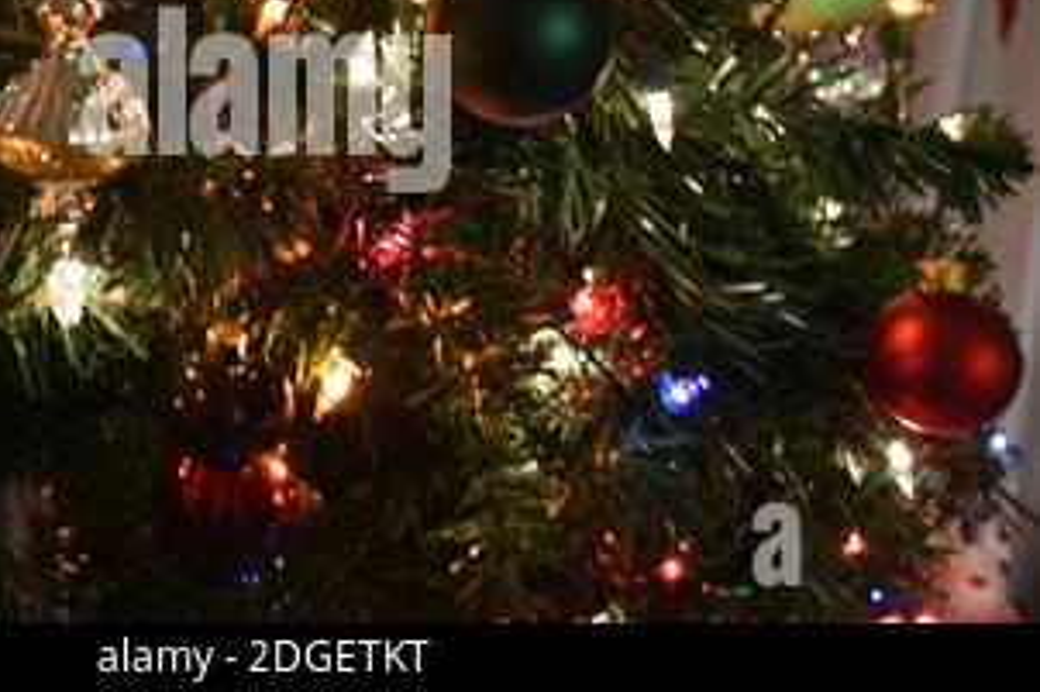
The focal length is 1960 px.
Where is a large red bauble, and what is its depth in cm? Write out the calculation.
Position in the image: (941, 363)
Endpoints: (869, 339), (1017, 387)
Size in pixels = √((1017 − 869)² + (387 − 339)²) = 156 px
True size ≈ 6.0 cm
Depth = focal length × true size / size in pixels = 1960 × 6.0 / 156 = 75.4 cm
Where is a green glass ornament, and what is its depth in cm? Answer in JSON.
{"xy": [525, 32], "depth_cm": 63.6}
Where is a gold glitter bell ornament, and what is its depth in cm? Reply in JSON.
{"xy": [67, 98], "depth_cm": 65.2}
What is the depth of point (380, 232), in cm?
74.0
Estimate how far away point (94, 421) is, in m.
0.824
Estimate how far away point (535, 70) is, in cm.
63.7
